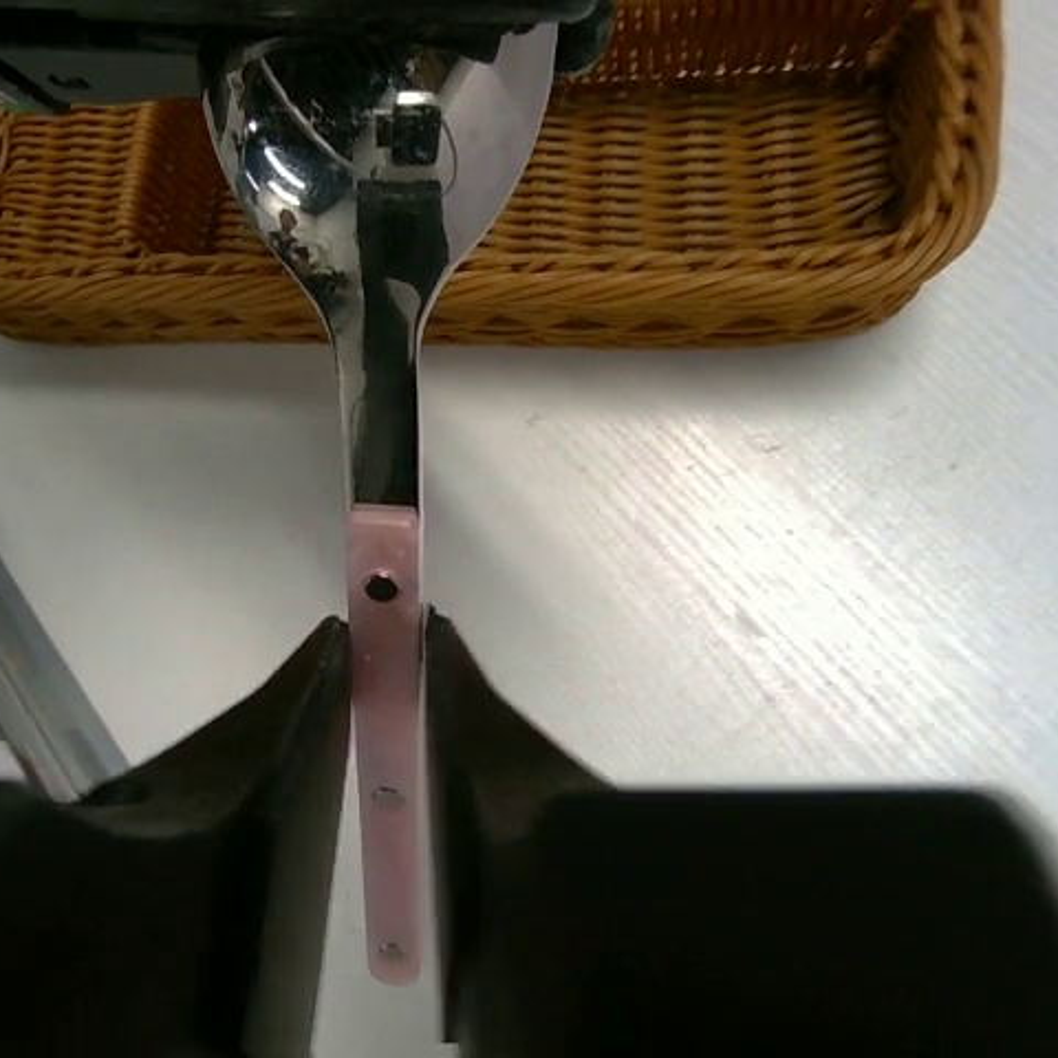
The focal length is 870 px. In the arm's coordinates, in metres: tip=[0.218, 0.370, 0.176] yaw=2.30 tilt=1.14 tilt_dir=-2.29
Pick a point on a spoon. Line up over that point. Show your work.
Spoon: at (371, 155)
Going straight down, the gripper lands at: (387, 638)
Offset right in the picture ≈ 0.012 m
Offset up in the picture ≈ 0.056 m
Picture right, in the arm's axes = (cos(yaw), sin(yaw)) = (cos(2.30), sin(2.30)) = (-0.666, 0.746)
Picture up, in the arm's axes = (-sin(yaw), cos(yaw)) = (-0.746, -0.666)
Move = offset right × picture right + offset up × picture up = 0.012 × (-0.666, 0.746) + 0.056 × (-0.746, -0.666) = (-0.050, -0.028) m
Goal = tip + move = (0.218, 0.370) + (-0.050, -0.028) = (0.168, 0.342) m
Length of the move = √((-0.050)² + (-0.028)²) = 0.057 m
Lined up already (within 0.02 m)? 0.057 ≥ 0.02, so no
